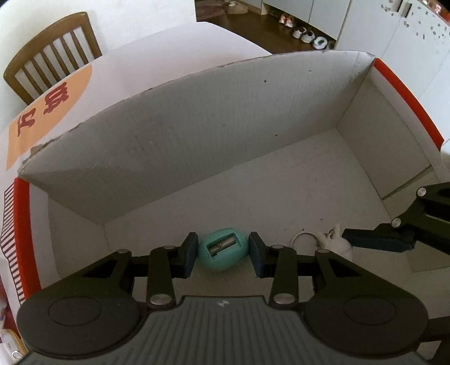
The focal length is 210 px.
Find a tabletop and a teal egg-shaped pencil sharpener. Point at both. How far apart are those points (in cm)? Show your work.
Tabletop: at (169, 48), depth ≈ 28.5 cm
Teal egg-shaped pencil sharpener: at (221, 250), depth ≈ 13.9 cm
Offset in the image plane ≈ 28.7 cm
Depth offset = 28.5 − 13.9 = 14.6 cm
Straight-line distance = √(offset in the image plane² + depth offset²) = √(28.7² + 14.6²) = 32.2 cm
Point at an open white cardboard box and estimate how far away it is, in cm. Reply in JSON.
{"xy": [214, 135], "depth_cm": 14.4}
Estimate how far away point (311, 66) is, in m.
0.12
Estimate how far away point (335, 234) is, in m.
0.14
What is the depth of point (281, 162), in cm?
19.8
